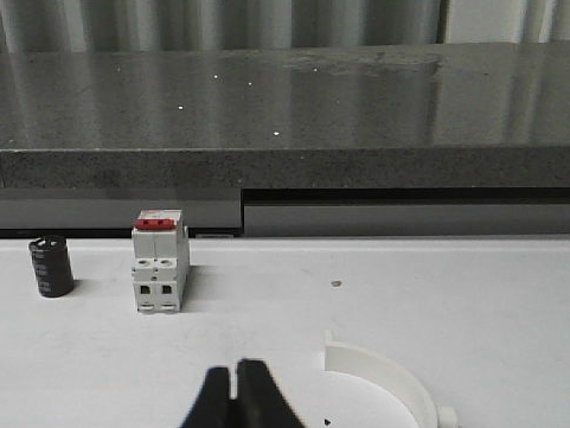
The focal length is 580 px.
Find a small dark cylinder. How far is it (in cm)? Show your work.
Pixel: (49, 251)
Endpoints: (45, 236), (57, 296)
Apparent size = sqrt((57 - 45)^2 + (296 - 236)^2) = 61 px
Physical size: about 5.2 cm
Depth = focal length * physical size / apparent size = 580 * 5.2 / 61 = 49.4 cm
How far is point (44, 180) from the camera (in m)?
0.57
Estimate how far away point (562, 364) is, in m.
0.40
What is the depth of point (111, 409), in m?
0.38
